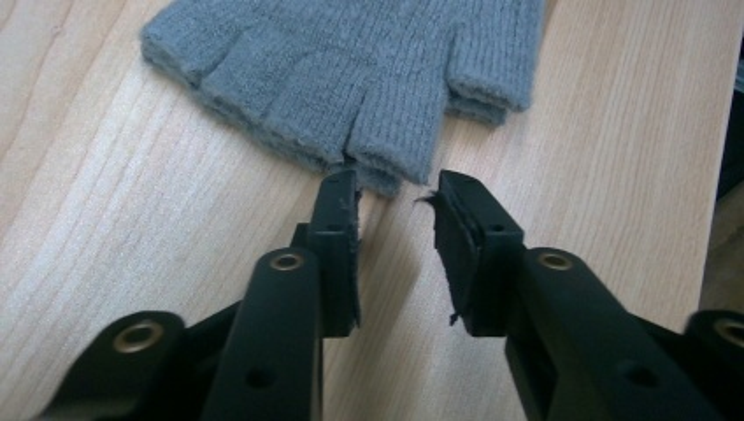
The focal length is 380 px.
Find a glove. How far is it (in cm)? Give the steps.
Location: (337, 79)
Edges: (197, 97), (529, 97)
Apparent size = 529 − 197 = 332 px
True size ≈ 10.7 cm
Distance = focal length × true size ÷ apparent size = 380 × 10.7 ÷ 332 = 12.2 cm
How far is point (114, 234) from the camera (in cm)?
11.1
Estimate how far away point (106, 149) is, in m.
0.12
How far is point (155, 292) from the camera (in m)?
0.11
